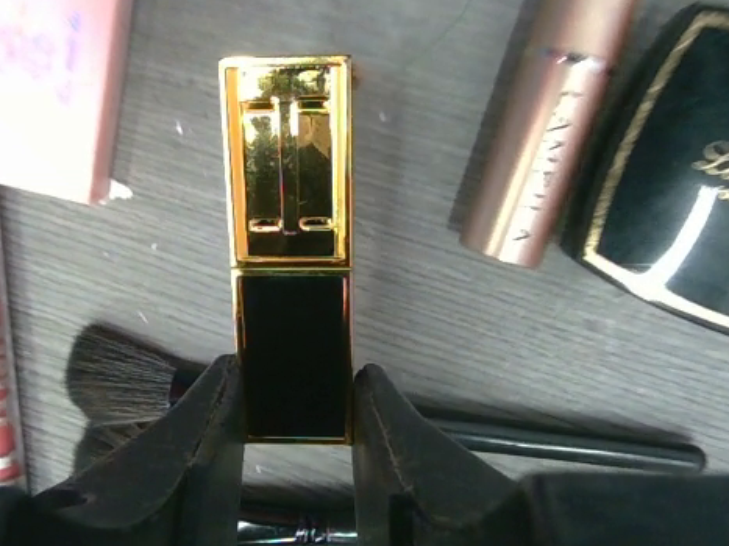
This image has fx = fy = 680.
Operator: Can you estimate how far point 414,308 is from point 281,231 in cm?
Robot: about 7.0 cm
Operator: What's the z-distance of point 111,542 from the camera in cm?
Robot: about 4.4 cm
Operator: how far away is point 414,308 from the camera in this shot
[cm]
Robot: about 18.7 cm
